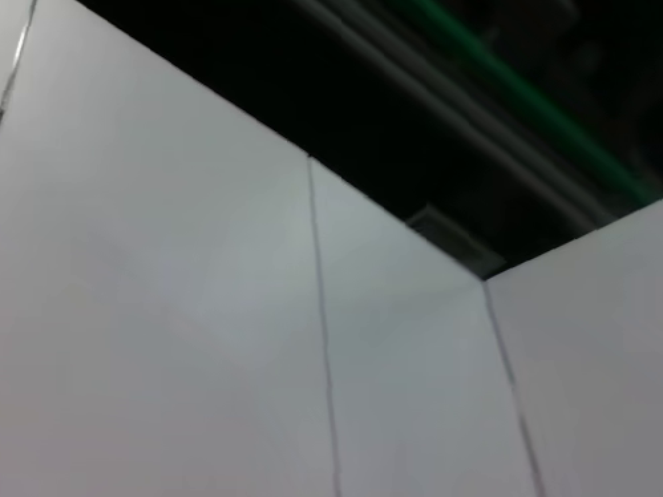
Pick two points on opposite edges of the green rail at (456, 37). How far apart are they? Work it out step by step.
Real span: about 10.8 cm
Opposite edges: (444, 51), (466, 26)
Span in the image = sqrt((466 - 444)^2 + (51 - 26)^2) = 33 px
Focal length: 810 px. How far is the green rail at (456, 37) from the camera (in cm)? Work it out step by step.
Depth = focal length * real span / span in the image = 810 * 10.8 / 33 = 265.1 cm
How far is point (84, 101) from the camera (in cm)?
75.9
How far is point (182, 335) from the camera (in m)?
0.688
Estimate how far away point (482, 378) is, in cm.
106.5
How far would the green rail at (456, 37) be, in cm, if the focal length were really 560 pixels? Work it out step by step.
Depth = focal length * real span / span in the image = 560 * 10.8 / 33 = 183.3 cm
